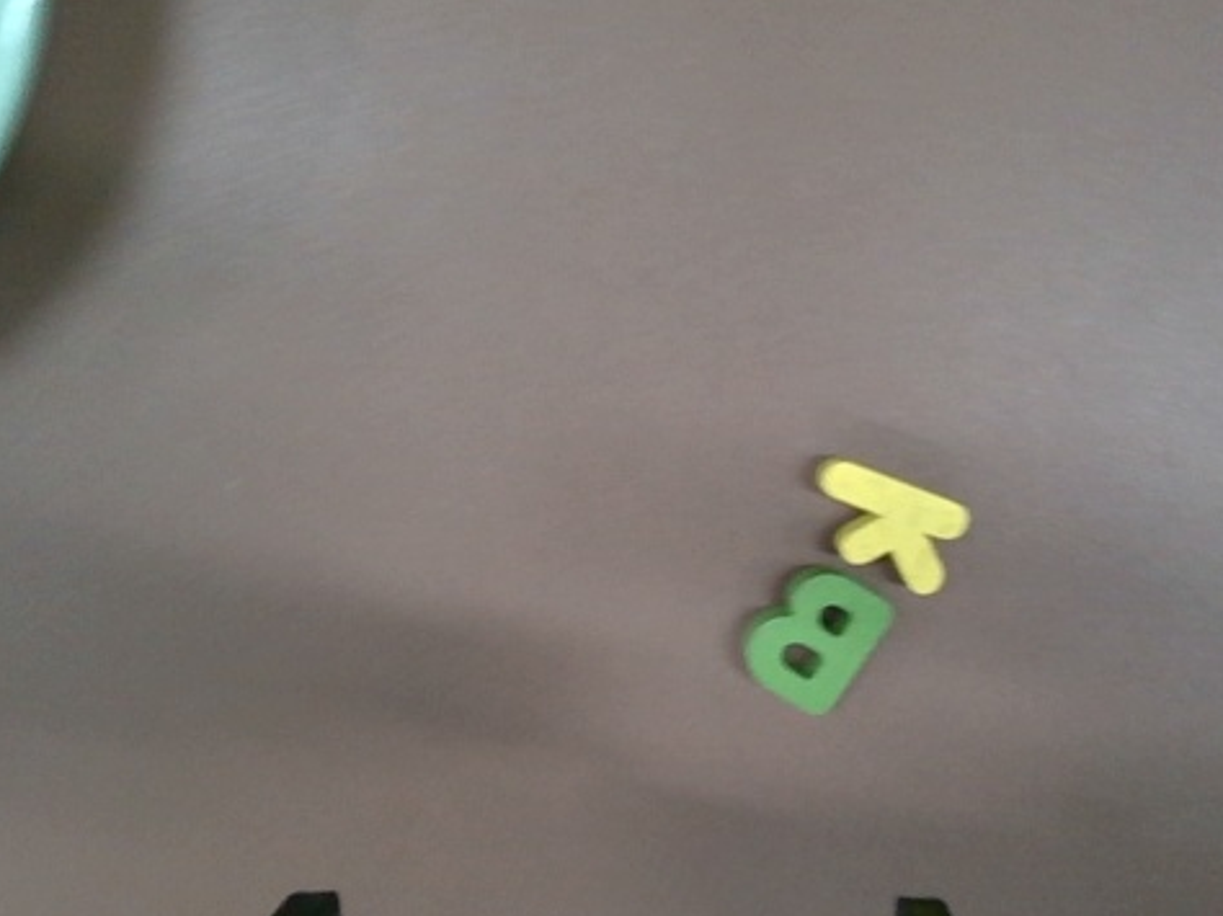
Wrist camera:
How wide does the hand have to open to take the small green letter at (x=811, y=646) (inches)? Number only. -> 0.9
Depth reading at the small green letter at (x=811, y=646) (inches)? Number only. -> 8.9
